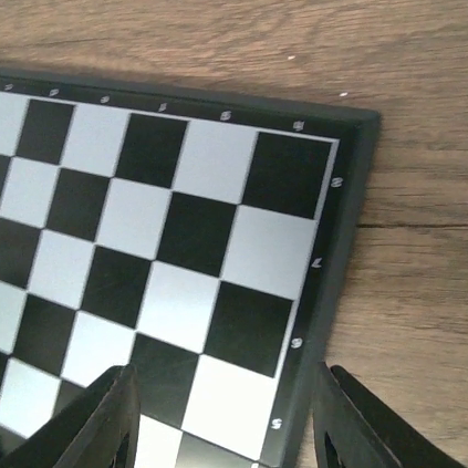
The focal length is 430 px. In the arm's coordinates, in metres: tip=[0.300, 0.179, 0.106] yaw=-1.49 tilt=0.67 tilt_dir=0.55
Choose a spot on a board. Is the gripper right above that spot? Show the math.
Board: pixel (71, 227)
Spot straight below the gripper: (292, 354)
Offset right in the image ≈ -0.104 m
Offset up in the image ≈ 0.054 m
Image right, in the arm's axes = (cos(yaw), sin(yaw)) = (cos(-1.49), sin(-1.49)) = (0.081, -0.997)
Image up, in the arm's axes = (-sin(yaw), cos(yaw)) = (0.997, 0.081)
Move = offset right * image right + offset up * image up = -0.104 * (0.081, -0.997) + 0.054 * (0.997, 0.081) = (0.045, 0.108) m
Target = tip + move = (0.300, 0.179) + (0.045, 0.108) = (0.345, 0.287) m
Length of the move = sqrt(0.045^2 + 0.108^2) = 0.117 m
Lined up (within 0.02 m)? 0.117 >= 0.02, so no
